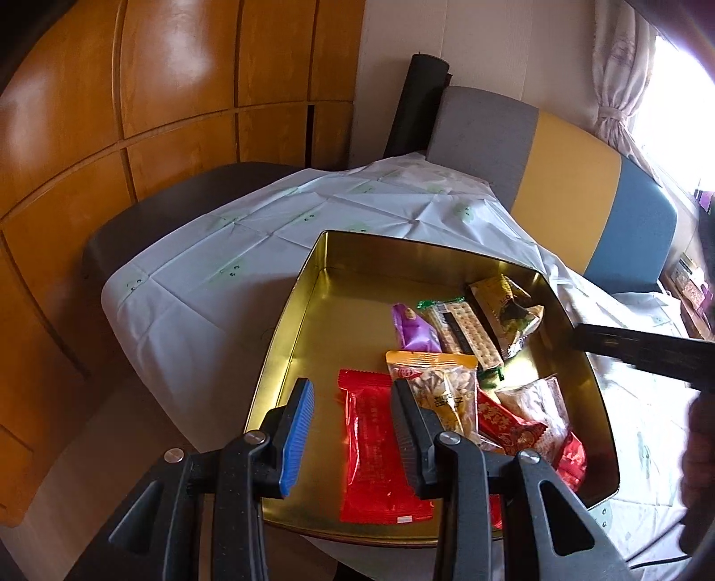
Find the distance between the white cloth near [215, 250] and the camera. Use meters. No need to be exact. about 0.34m
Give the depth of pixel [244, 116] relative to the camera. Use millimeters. about 684mm
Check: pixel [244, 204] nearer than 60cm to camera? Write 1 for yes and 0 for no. 1
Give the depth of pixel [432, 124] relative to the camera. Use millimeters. about 895mm
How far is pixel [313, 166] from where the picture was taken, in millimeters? about 1136mm
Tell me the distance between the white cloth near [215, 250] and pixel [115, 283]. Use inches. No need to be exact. about 7in
